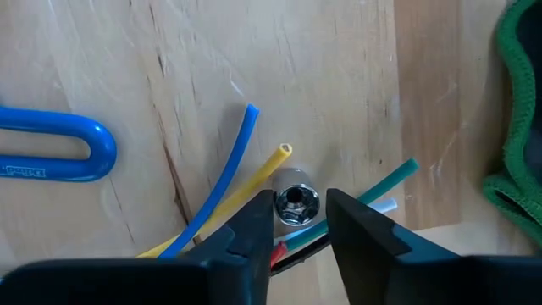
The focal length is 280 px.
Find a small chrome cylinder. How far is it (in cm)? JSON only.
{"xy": [296, 195], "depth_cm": 10.2}
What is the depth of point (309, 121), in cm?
11.3
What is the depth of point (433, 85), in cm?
11.1
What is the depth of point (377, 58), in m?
0.108
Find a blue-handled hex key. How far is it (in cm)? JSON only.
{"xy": [19, 119], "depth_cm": 10.4}
